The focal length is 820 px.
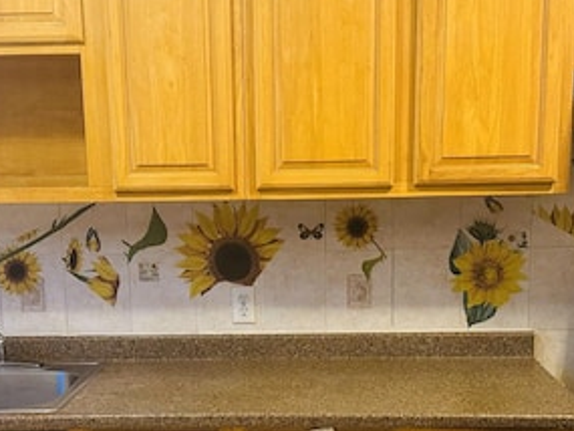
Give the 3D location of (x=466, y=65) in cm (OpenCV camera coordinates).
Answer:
(44, -36, 208)

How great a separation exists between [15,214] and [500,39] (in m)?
1.45

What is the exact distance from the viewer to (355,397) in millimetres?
1992

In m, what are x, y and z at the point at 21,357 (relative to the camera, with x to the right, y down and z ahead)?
(-0.81, 0.43, 2.42)

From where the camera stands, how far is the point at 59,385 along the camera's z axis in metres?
2.36

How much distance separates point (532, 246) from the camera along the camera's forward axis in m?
2.42

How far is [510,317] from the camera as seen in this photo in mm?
2429

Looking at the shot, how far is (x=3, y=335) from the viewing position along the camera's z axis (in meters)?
2.43

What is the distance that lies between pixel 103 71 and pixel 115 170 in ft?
0.82

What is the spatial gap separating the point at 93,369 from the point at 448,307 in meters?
1.06

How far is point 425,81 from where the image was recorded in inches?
82.3

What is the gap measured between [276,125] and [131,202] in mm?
455

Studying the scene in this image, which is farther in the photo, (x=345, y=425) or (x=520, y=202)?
(x=520, y=202)

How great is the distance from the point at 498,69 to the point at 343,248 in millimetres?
673

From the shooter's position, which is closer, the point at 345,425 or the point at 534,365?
the point at 345,425

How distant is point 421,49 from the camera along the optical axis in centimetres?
209

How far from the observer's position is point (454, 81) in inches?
82.3

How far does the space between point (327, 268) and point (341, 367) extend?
0.99 feet

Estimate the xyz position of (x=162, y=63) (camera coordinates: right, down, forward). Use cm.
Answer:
(-32, -38, 211)

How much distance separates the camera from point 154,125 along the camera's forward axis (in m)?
2.12
